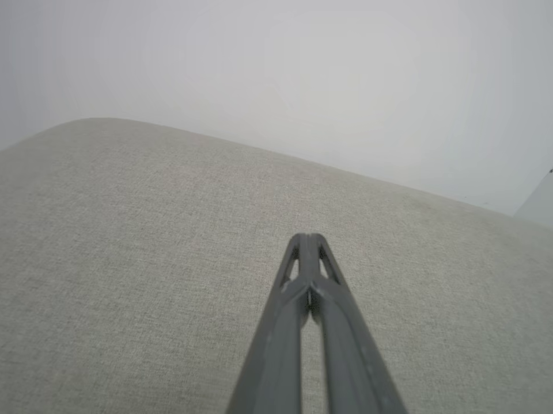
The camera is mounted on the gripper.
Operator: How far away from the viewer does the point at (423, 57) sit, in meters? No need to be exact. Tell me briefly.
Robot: The z-distance from the camera to the point at (423, 57) is 0.54 metres.
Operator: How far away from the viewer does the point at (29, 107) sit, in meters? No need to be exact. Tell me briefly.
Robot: The z-distance from the camera to the point at (29, 107) is 0.66 metres.
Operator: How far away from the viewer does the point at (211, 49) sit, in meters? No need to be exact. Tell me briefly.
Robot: The z-distance from the camera to the point at (211, 49) is 0.57 metres.
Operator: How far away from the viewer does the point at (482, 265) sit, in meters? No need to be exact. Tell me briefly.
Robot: The z-distance from the camera to the point at (482, 265) is 0.32 metres.
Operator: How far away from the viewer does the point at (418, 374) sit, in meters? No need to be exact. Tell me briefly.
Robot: The z-distance from the camera to the point at (418, 374) is 0.21 metres.
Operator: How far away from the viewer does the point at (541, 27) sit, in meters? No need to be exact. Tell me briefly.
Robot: The z-distance from the camera to the point at (541, 27) is 0.47 metres.
